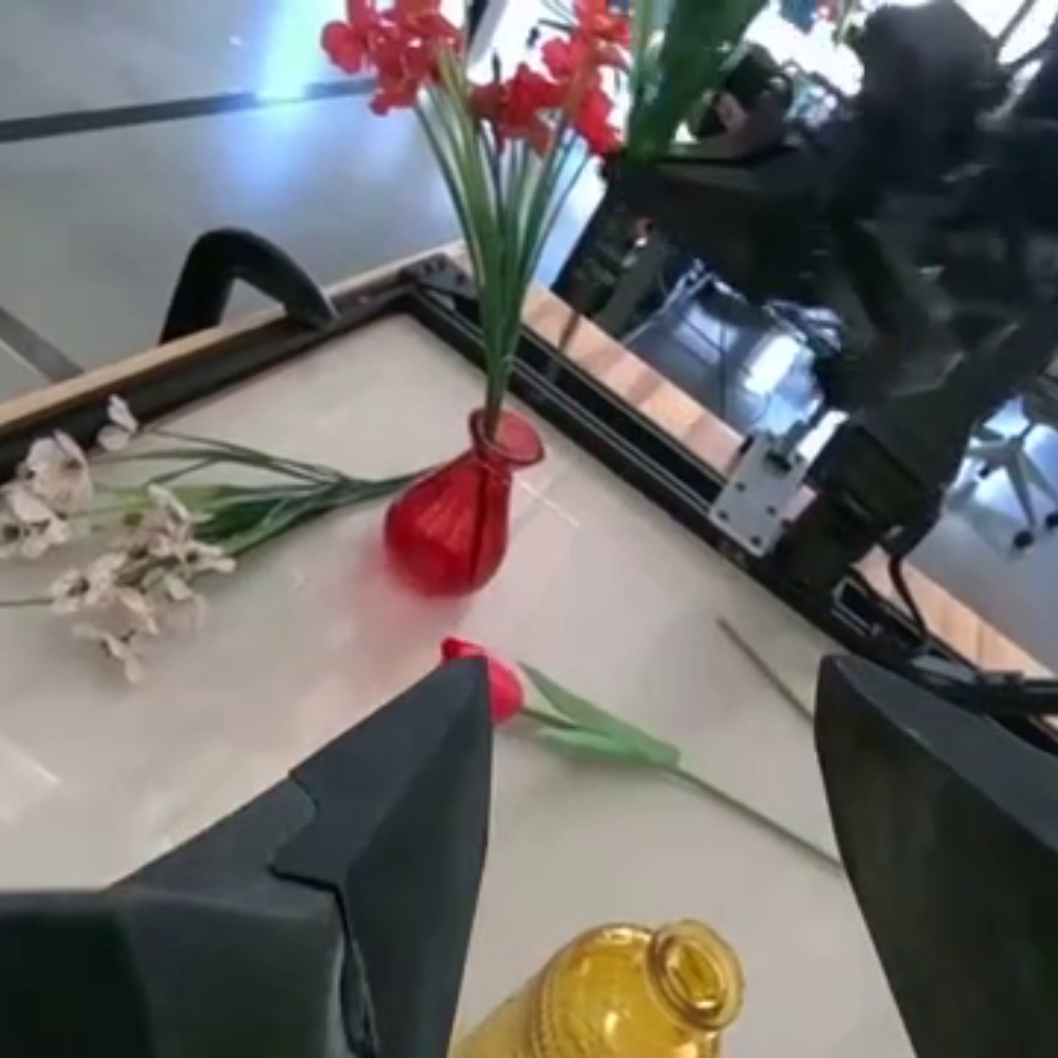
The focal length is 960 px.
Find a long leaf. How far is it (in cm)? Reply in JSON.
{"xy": [568, 703], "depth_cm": 52.7}
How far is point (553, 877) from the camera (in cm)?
44.8
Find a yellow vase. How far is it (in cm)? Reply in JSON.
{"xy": [633, 997], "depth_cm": 29.7}
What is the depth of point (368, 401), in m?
0.633
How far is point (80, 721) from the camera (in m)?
0.385
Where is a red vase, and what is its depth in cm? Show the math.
Position in the image: (445, 527)
Edges: (418, 590), (507, 411)
Apparent size = sqrt((507 - 418)**2 + (590 - 411)**2) = 200 px
Actual size ~ 10.9 cm
Depth = focal length * actual size / apparent size = 960 * 10.9 / 200 = 52.3 cm
